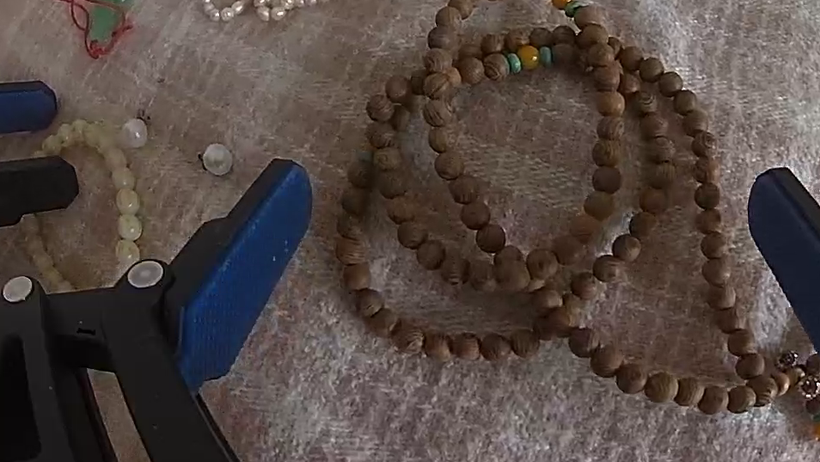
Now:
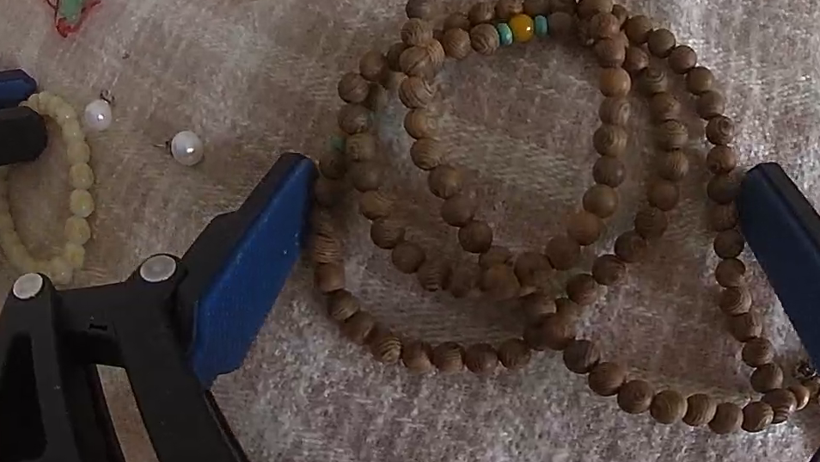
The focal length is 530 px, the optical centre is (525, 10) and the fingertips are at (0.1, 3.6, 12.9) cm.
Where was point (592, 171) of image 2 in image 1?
[591, 181]
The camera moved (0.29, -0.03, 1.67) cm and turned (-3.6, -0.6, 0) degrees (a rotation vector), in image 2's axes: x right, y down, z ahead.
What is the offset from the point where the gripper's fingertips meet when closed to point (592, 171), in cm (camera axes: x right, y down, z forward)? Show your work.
In image 1: (591, 181)
Lens distortion: too large to triangulate
Estimated depth ≈ 10.3 cm
Right of the camera = (x - centre x) × depth / focal length = (592 - 525) × 10.3 / 530 = 1.3 cm
Down from the camera = (y - centre y) × depth / focal length = (171 - 10) × 10.3 / 530 = 3.1 cm
From the fingertips = (right, down, depth) - fingertips = (1.3, 3.1, 10.3) - (0.1, 3.6, 12.9) = (1.2, -0.5, -2.6) cm
Between the fingers? maybe
